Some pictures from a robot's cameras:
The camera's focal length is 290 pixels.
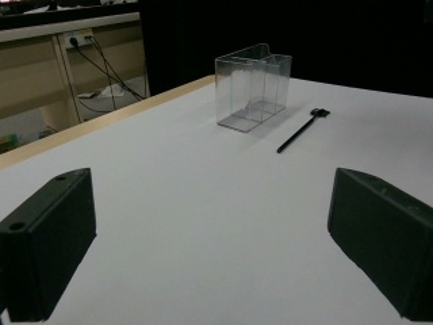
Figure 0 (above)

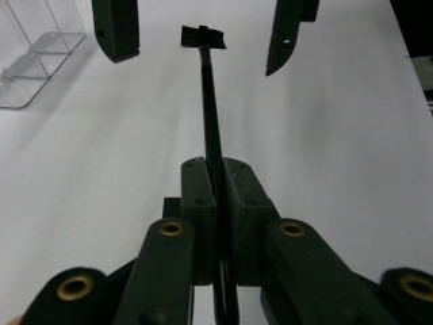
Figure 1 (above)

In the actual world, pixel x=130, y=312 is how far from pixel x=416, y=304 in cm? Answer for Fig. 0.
18.1 cm.
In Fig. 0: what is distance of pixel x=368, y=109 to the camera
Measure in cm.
51.9 cm.
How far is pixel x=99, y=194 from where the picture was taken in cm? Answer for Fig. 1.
17.6 cm.
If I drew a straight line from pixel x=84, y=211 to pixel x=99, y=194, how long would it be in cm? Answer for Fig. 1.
1.4 cm.
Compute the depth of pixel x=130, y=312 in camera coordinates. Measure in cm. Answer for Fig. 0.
20.1 cm.
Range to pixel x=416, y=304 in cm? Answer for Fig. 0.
7.4 cm.
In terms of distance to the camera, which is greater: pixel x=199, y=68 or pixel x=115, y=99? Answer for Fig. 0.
Pixel x=115, y=99.
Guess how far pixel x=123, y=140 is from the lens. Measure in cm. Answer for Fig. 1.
20.5 cm.
